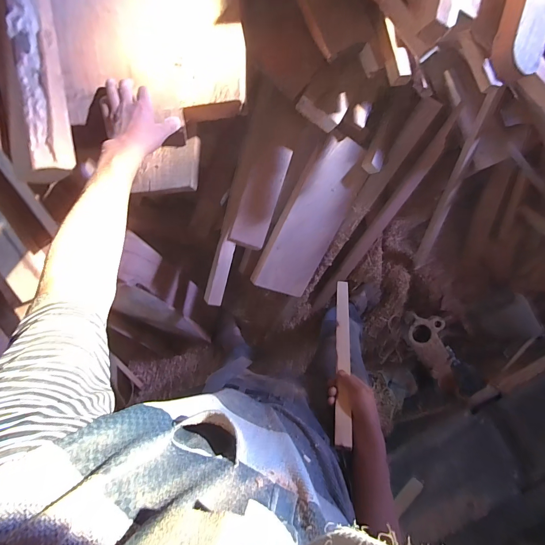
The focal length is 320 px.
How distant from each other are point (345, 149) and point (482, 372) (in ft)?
2.43

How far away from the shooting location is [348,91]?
845 mm

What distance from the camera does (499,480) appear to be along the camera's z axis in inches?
30.68

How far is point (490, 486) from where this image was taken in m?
0.78

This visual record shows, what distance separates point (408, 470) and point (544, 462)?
1.075ft

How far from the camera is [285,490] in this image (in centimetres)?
32.6

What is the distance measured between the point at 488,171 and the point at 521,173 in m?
0.18

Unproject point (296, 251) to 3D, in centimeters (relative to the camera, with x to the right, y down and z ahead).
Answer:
(7.9, -7.0, 106.1)

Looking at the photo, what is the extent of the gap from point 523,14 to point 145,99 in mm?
672

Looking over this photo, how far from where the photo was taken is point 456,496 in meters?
0.78

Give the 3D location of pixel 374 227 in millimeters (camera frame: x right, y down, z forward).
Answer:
(363, -160, 1128)

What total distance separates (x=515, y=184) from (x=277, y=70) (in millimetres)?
1105

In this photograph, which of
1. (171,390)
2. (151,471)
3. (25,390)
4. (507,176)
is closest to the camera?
(25,390)

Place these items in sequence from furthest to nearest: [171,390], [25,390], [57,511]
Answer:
[171,390]
[25,390]
[57,511]

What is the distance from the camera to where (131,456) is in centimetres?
24.6

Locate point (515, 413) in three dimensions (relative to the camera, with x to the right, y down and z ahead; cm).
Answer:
(58.6, 34.0, 76.6)

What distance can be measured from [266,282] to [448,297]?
75.3 cm

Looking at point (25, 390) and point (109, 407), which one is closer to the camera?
point (25, 390)

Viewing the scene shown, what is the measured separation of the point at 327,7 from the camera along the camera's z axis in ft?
2.57

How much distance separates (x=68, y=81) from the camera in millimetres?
567

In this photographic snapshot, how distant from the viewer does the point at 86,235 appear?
40.5 cm

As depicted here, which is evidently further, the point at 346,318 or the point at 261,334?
the point at 261,334

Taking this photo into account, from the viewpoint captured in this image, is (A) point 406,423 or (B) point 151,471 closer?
(B) point 151,471
